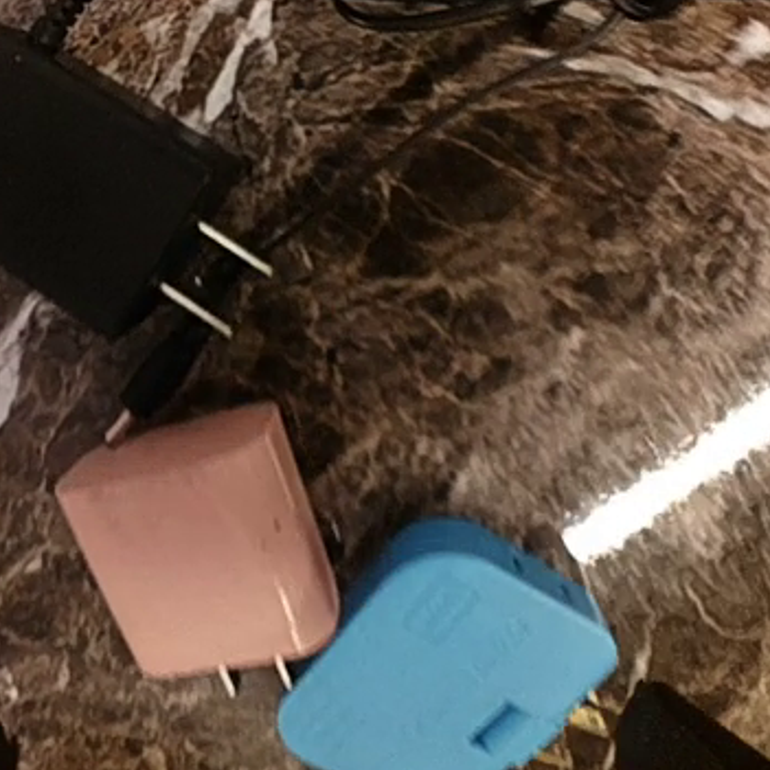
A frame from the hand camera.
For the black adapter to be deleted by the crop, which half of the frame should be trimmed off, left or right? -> left
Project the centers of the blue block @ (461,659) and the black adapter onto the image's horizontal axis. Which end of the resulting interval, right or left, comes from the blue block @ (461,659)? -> right
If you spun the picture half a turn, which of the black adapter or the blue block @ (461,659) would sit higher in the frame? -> the blue block
